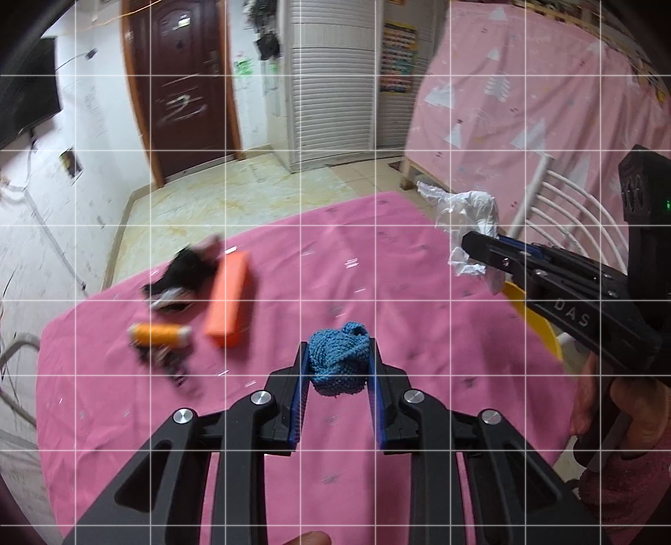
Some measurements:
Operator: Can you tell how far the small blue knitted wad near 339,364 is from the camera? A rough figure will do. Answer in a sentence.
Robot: It's 10 centimetres away.
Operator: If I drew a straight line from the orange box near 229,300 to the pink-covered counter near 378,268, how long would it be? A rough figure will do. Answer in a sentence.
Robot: It's about 15 centimetres.
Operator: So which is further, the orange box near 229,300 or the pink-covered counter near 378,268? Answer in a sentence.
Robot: That's the pink-covered counter.
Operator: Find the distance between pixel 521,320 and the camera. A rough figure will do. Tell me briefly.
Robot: Roughly 22 centimetres.
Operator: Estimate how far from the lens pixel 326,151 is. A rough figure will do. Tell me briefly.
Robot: About 189 centimetres from the camera.
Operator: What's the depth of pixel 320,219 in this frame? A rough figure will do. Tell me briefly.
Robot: Looks like 31 centimetres.
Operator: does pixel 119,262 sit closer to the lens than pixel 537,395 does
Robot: No
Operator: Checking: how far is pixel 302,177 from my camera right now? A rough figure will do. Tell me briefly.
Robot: About 187 centimetres.
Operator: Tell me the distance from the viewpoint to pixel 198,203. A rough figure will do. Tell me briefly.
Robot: About 167 centimetres.
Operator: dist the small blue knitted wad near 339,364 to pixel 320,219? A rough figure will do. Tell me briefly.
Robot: ~24 centimetres
